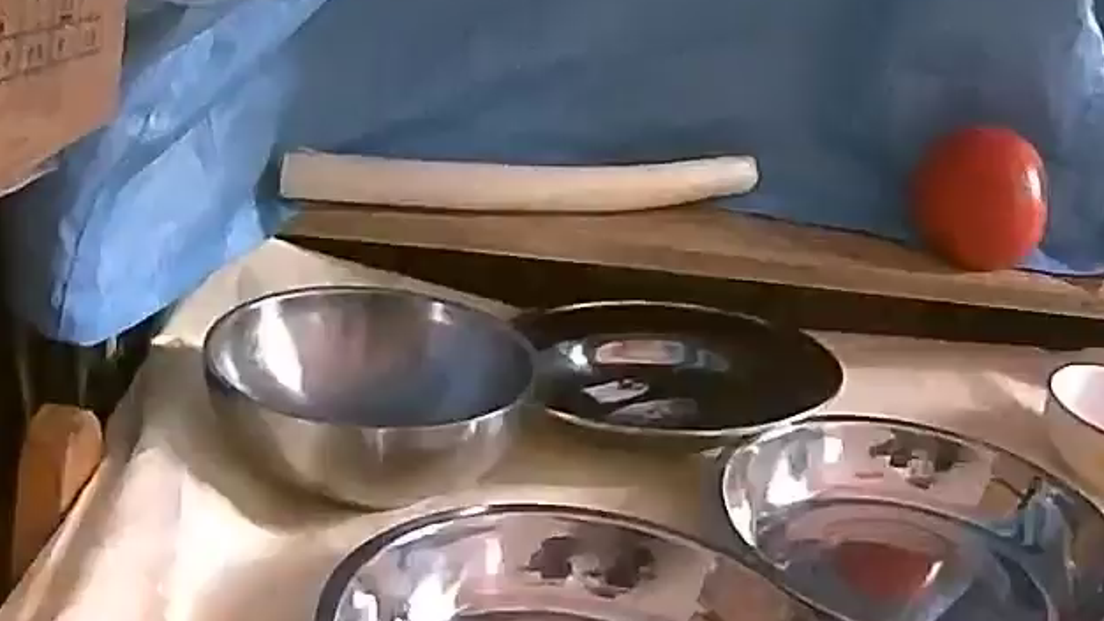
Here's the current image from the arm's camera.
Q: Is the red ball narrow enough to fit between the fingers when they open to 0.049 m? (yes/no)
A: No
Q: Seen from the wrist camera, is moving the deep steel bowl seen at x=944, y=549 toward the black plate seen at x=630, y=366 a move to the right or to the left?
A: left
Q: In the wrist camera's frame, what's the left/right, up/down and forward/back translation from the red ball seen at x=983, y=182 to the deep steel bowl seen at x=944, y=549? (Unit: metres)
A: 0.049 to the left, 0.177 down, 0.113 back
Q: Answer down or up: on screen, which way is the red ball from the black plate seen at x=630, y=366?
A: up
